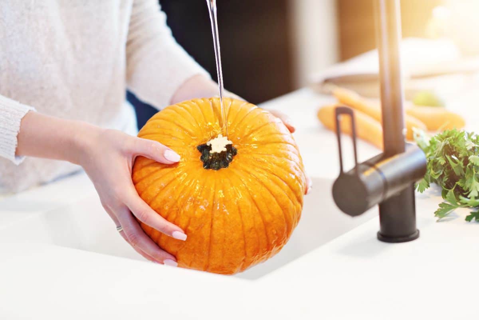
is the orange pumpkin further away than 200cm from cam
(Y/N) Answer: N
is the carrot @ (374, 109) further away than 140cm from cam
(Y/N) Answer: Y
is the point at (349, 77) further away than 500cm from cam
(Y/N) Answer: N
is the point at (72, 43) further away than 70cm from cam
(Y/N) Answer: Y
